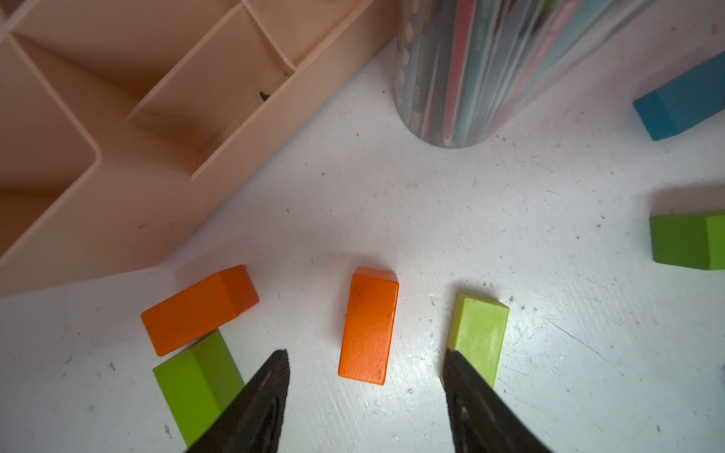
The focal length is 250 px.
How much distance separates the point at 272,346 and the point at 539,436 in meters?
0.20

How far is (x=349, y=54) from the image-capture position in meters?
0.16

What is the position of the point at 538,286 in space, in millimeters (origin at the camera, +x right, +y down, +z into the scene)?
(122, 42, 176)

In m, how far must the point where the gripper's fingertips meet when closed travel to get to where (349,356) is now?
0.06

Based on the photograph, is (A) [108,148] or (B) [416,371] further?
(B) [416,371]

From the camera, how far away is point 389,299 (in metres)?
0.15

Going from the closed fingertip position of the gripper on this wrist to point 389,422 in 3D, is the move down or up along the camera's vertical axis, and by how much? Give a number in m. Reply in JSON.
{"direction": "down", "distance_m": 0.083}

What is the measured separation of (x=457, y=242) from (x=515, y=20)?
125 millimetres

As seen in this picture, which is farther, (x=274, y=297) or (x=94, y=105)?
(x=274, y=297)

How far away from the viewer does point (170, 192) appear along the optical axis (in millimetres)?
135

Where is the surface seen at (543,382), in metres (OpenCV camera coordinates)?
(0.125, 0.104, 0.175)

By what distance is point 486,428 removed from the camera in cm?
6.4

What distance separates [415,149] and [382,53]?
0.07m

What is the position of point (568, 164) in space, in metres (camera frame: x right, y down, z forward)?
(0.143, -0.038, 0.176)

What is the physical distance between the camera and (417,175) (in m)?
0.18

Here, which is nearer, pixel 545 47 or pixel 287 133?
pixel 545 47

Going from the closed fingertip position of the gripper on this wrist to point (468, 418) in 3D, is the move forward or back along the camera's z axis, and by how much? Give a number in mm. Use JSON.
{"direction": "back", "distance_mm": 19}

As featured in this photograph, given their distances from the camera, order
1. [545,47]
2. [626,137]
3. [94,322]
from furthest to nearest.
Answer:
[94,322], [626,137], [545,47]

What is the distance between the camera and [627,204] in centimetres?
17.3

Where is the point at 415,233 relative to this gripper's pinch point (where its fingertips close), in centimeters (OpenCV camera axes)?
(3.7, -4.3, 8.6)

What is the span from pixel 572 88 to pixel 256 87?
0.706 feet

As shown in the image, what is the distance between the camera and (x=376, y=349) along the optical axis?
153mm

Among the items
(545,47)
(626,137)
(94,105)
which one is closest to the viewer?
(545,47)

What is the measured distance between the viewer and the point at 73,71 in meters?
0.11

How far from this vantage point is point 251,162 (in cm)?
17.0

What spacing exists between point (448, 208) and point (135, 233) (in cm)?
19.2

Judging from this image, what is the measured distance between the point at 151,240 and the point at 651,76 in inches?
13.54
